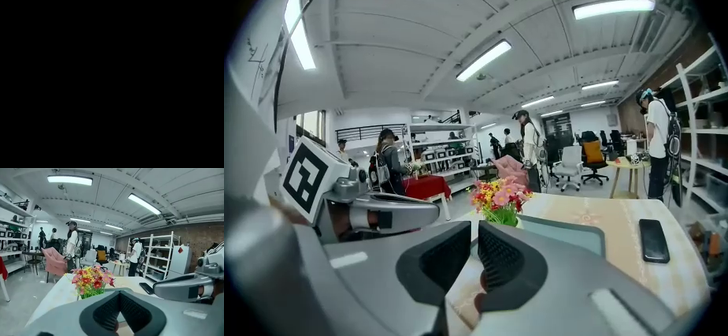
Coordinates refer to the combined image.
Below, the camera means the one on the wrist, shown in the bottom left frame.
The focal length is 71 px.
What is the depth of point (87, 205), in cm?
256.3
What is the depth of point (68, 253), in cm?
127.7
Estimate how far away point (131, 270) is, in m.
1.905
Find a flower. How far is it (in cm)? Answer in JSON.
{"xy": [91, 279], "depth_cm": 21.8}
